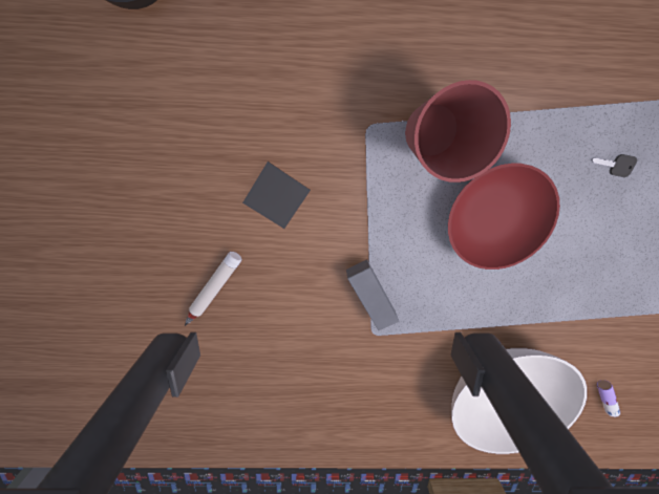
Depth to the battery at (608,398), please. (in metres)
0.487 m
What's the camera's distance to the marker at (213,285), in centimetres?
39.3 cm
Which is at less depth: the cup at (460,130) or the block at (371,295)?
The cup
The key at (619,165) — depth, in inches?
14.3 in
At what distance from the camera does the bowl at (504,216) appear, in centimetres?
38.2 cm
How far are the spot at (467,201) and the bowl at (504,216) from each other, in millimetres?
52 mm
